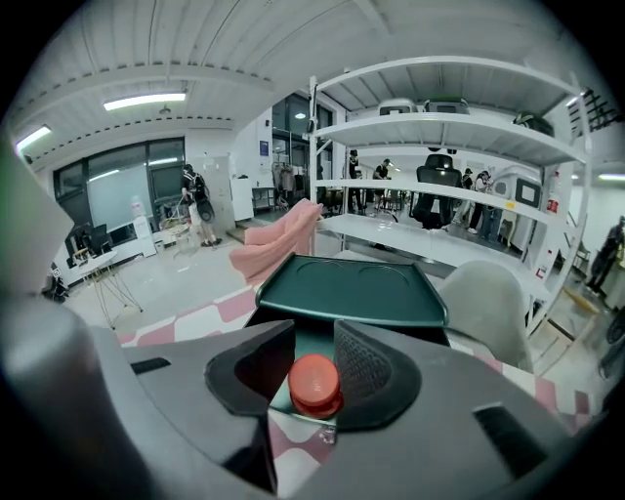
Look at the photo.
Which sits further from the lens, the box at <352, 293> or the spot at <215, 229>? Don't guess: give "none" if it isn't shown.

The spot at <215, 229>

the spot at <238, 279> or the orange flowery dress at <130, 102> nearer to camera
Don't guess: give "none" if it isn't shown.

none

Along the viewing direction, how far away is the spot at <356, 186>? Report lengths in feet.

~3.3 ft

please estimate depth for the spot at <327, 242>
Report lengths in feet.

~6.9 ft

